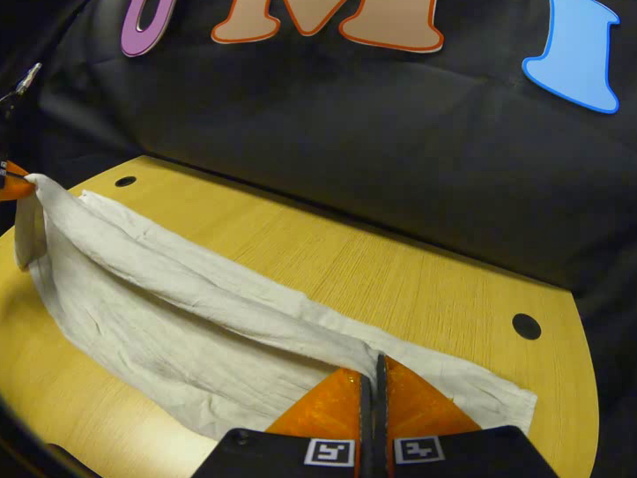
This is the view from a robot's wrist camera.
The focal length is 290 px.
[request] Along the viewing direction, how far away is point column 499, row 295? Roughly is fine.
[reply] That's 37 cm.
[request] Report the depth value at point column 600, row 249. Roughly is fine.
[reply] 29 cm.
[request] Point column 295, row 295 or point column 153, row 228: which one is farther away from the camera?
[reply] Point column 153, row 228, by depth.
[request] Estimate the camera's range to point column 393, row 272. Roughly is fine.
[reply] The depth is 40 cm.
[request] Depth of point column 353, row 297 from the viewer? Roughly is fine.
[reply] I'd estimate 36 cm.
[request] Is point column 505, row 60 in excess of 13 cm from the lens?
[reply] Yes.
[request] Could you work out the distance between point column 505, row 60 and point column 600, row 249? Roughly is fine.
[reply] I'd say 38 cm.
